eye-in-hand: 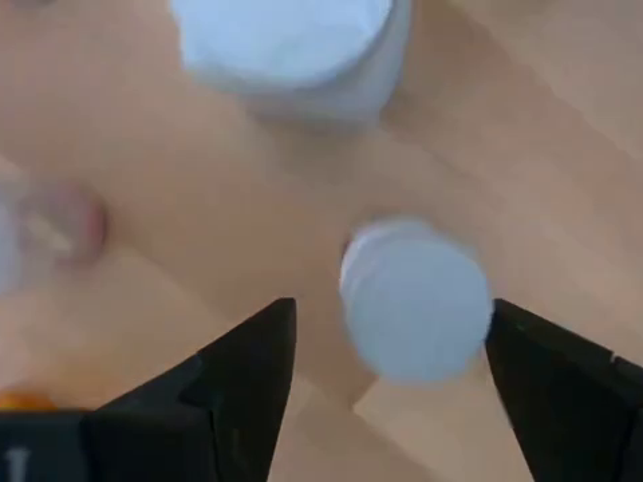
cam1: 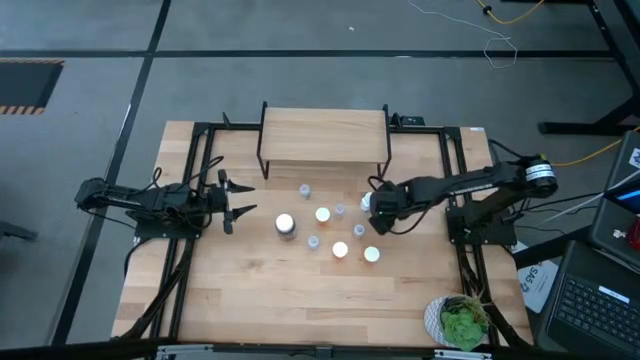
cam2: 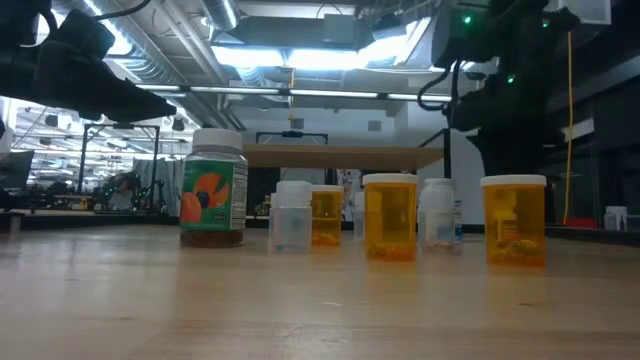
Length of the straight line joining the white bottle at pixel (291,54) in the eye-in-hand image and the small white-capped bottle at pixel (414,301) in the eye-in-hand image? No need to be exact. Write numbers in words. Five centimetres.
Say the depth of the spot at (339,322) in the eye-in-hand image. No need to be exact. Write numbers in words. Sixteen centimetres.
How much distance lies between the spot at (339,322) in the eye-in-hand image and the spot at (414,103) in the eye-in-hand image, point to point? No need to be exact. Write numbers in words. Eight centimetres.
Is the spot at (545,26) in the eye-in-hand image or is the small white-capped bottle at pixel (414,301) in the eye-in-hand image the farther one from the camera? The spot at (545,26) in the eye-in-hand image.
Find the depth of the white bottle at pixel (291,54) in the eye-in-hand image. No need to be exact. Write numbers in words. Seven centimetres.
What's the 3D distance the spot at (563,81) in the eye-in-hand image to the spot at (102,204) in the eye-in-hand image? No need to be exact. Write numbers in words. Seventeen centimetres.
